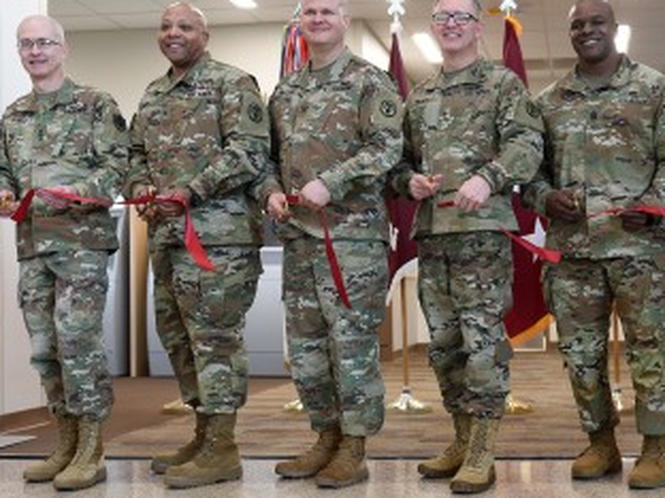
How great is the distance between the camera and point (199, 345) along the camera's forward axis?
13.1 feet

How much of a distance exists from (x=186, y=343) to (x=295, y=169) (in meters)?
0.82

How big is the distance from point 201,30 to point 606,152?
1.46 m

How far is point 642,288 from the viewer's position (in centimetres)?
364

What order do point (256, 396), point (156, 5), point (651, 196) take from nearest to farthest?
point (651, 196) < point (256, 396) < point (156, 5)

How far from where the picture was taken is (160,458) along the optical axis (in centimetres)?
438

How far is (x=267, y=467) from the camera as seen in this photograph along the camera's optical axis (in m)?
4.40

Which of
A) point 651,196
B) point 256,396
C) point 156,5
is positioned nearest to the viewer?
point 651,196

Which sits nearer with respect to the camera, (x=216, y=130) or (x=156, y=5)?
(x=216, y=130)

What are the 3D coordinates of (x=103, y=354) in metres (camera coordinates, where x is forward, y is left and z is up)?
(4.12, 0.81, -0.37)

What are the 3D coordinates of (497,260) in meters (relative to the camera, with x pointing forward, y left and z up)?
(3.73, -0.54, -0.04)

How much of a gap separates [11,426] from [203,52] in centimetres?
255

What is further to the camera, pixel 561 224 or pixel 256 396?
pixel 256 396

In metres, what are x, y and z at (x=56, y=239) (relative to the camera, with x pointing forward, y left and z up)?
(4.01, 0.94, 0.03)

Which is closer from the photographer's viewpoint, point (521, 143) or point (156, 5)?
point (521, 143)

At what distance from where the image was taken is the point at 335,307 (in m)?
3.79

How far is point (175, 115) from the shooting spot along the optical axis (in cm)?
403

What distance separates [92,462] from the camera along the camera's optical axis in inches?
161

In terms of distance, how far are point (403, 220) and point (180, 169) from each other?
1933mm

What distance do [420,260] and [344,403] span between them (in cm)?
55

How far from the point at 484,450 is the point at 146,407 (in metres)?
4.04

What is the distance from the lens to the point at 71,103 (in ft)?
13.5

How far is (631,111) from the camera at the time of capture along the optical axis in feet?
12.1
